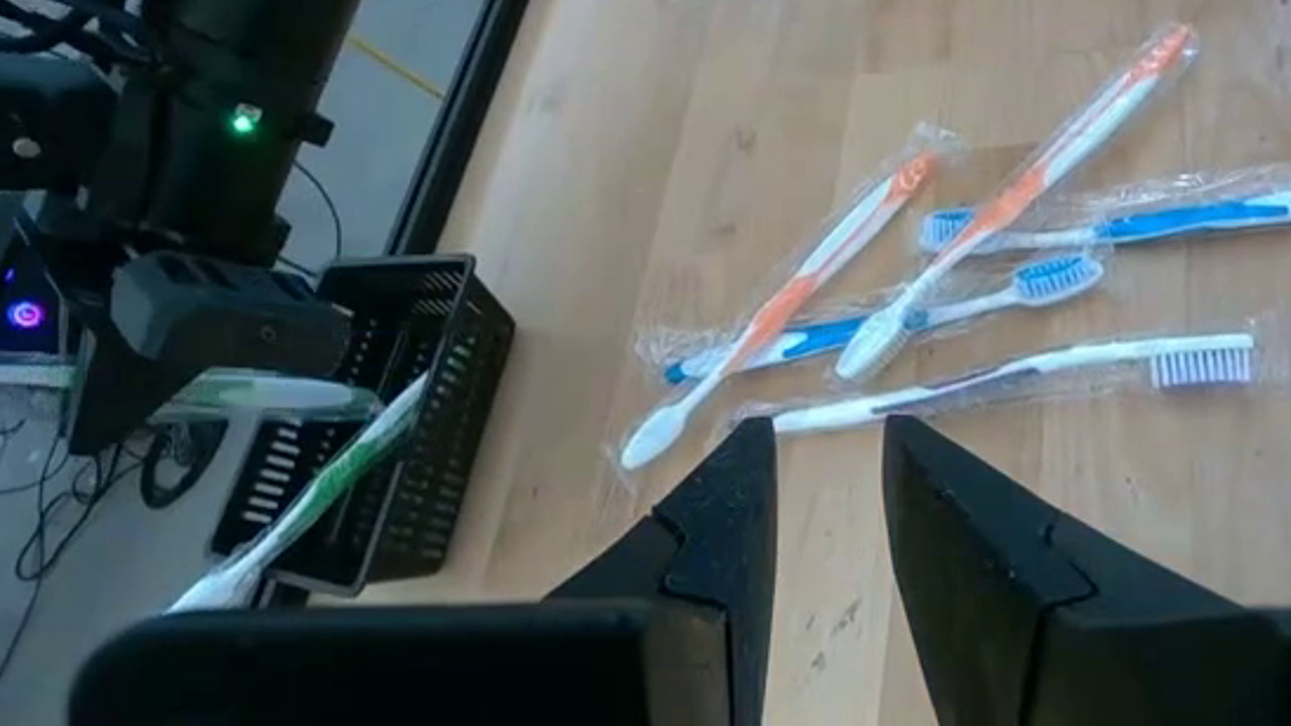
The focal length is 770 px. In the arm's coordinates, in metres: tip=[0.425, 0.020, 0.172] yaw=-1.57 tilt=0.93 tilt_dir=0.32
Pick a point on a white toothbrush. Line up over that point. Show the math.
White toothbrush: at (660, 430)
Spot straight below the gripper: (994, 611)
Error right in the image ≈ -0.122 m
Error up in the image ≈ 0.077 m
Image right, in the arm's axes = (cos(yaw), sin(yaw)) = (cos(-1.57), sin(-1.57)) = (0.001, -1.000)
Image up, in the arm's axes = (-sin(yaw), cos(yaw)) = (1.000, 0.001)
Move = error right × image right + error up × image up = -0.122 × (0.001, -1.000) + 0.077 × (1.000, 0.001) = (0.077, 0.122) m
Target = tip + move = (0.425, 0.020) + (0.077, 0.122) = (0.502, 0.142) m
Length of the move = √(0.077² + 0.122²) = 0.144 m
Already lined up (within 0.02 m)? 0.144 ≥ 0.02, so no
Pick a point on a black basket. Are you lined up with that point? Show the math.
Black basket: at (460, 326)
Spot straight below the gripper: (994, 611)
Error right in the image ≈ -0.214 m
Error up in the image ≈ 0.130 m
Image right, in the arm's axes = (cos(yaw), sin(yaw)) = (cos(-1.57), sin(-1.57)) = (0.001, -1.000)
Image up, in the arm's axes = (-sin(yaw), cos(yaw)) = (1.000, 0.001)
Move = error right × image right + error up × image up = -0.214 × (0.001, -1.000) + 0.130 × (1.000, 0.001) = (0.130, 0.214) m
Target = tip + move = (0.425, 0.020) + (0.130, 0.214) = (0.555, 0.234) m
Length of the move = √(0.130² + 0.214²) = 0.250 m
Lined up (within 0.02 m)? 0.250 ≥ 0.02, so no
